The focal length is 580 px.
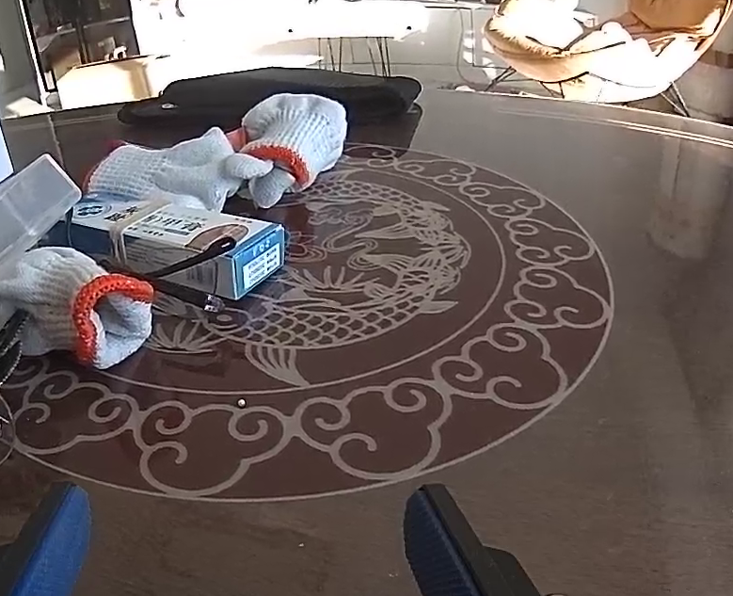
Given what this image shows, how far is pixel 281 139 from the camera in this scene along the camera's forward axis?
331 mm

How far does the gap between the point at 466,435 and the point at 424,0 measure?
9.434ft

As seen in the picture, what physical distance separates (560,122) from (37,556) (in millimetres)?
520

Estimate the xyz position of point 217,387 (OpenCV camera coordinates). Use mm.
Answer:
(-56, 34, 212)

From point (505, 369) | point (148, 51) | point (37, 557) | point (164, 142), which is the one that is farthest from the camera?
point (148, 51)

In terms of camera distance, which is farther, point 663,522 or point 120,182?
point 120,182

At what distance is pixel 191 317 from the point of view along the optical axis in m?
0.252

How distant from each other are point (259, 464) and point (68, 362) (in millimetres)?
107

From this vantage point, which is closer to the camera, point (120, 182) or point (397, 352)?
point (397, 352)

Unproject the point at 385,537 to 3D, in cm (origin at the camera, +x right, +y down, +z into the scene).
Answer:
(0.8, 6.9, 15.9)

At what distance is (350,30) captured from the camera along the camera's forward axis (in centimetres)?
267.7

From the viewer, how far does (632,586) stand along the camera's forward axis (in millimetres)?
141

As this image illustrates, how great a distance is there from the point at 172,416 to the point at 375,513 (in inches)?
3.31

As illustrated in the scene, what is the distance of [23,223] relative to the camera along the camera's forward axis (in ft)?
0.768

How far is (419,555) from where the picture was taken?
0.352 ft

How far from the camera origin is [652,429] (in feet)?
0.628

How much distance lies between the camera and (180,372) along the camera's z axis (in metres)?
0.221

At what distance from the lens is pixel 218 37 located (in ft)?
9.235

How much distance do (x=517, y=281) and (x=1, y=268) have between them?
0.237 meters

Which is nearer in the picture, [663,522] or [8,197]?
[663,522]

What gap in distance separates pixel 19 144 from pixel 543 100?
56.5 centimetres

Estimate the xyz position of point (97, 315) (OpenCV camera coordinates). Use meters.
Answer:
(-0.102, 0.006, 0.204)

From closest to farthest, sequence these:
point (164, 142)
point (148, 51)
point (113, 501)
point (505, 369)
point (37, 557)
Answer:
point (37, 557), point (113, 501), point (505, 369), point (164, 142), point (148, 51)
